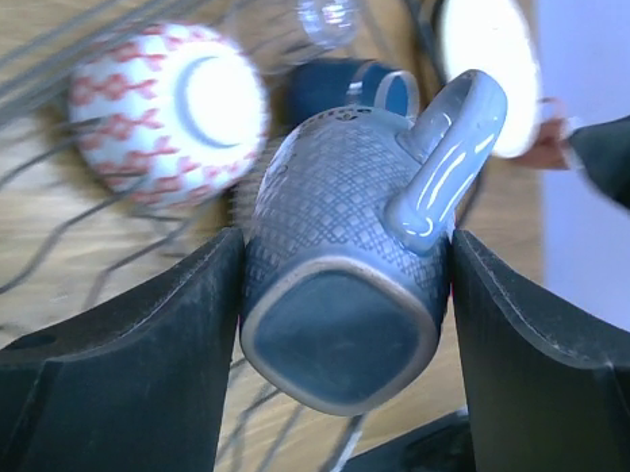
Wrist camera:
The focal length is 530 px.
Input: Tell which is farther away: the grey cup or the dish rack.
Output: the dish rack
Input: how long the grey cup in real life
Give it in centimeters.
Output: roughly 8.9 centimetres
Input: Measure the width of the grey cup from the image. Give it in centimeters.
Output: roughly 5.5 centimetres
